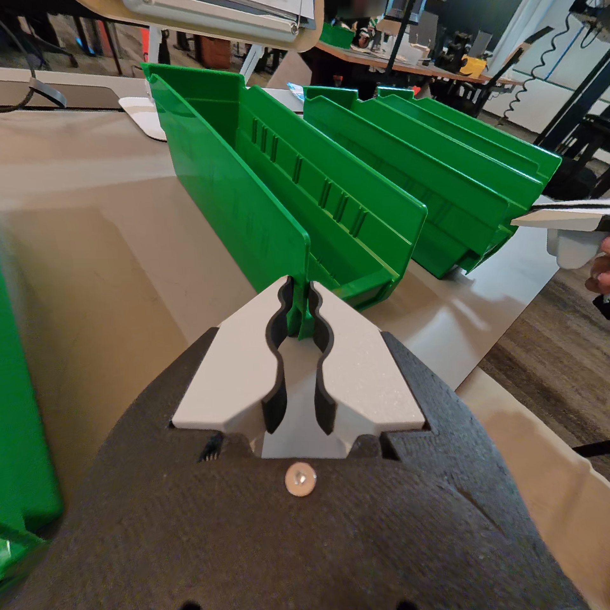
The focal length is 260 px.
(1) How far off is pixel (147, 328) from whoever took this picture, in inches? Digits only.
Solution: 7.3
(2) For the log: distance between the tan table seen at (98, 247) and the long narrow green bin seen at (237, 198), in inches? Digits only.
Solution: 5.5
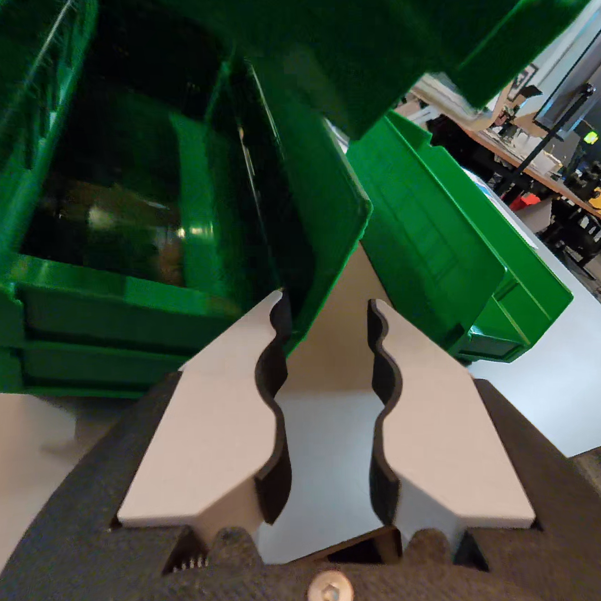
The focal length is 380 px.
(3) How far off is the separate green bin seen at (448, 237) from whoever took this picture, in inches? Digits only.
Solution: 11.8
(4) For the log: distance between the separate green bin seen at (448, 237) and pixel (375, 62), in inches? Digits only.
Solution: 9.4
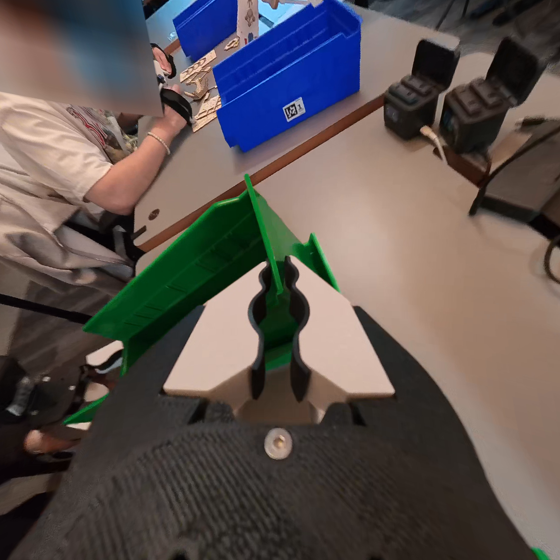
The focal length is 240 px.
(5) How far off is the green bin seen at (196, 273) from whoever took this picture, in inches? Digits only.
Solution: 9.9
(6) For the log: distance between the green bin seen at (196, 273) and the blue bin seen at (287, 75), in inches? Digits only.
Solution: 15.9
